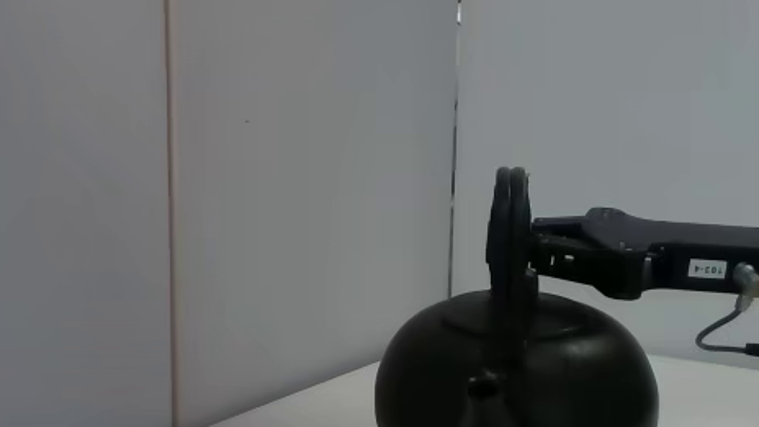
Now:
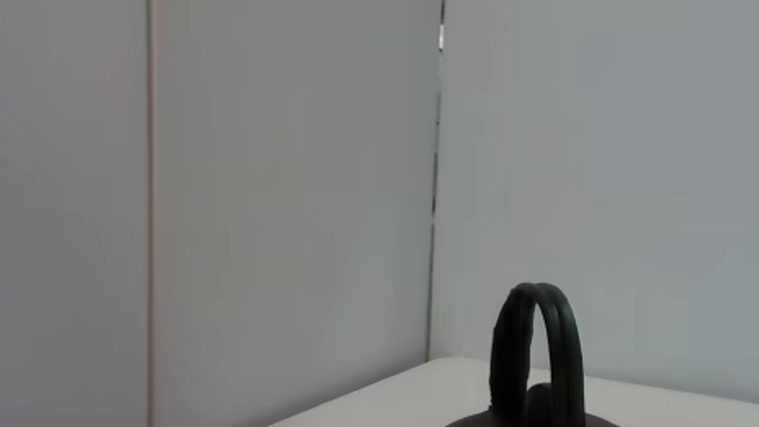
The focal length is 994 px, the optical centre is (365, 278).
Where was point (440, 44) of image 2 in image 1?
[458, 20]
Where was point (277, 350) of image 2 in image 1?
[296, 324]
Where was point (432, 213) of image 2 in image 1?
[451, 192]
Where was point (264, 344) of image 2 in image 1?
[283, 317]
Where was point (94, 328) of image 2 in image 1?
[118, 297]
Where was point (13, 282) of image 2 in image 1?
[41, 251]
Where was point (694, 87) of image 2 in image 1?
[710, 65]
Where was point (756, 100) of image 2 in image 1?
out of view
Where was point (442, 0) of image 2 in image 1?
out of view
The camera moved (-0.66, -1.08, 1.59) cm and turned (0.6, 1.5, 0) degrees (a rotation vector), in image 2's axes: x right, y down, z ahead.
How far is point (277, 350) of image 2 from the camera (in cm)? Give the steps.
Match in image 1: (296, 324)
Lens distortion: small
Without the rotation = (296, 324) rotated by (-0.6, -1.5, 0) degrees = (270, 335)
Disparity in y = 335 - 350 = -15 px
Pixels from centre = 335 - 278 = 57 px
Depth = (focal length * move down - pixels from centre * move ahead) / disparity = (994 * (-1.08) - 57 * 1.59) / (-15) = (-1073.52 - 90.63) / (-15) = -1164.15 / (-15) = 77.6 cm
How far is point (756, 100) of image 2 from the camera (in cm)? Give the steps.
Match in image 1: out of view, so can't triangulate
Estimated depth: about 83.1 cm
